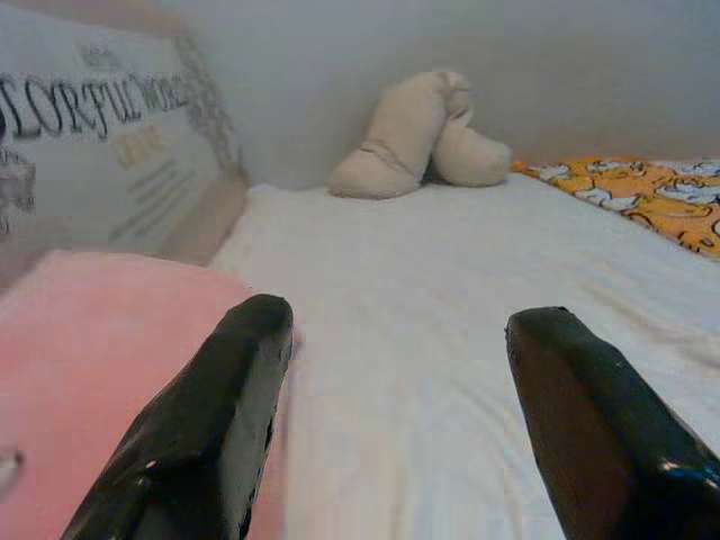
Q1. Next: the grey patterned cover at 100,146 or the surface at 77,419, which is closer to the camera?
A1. surface at 77,419

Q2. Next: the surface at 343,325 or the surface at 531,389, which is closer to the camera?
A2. surface at 531,389

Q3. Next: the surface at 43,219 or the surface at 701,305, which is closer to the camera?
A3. surface at 43,219

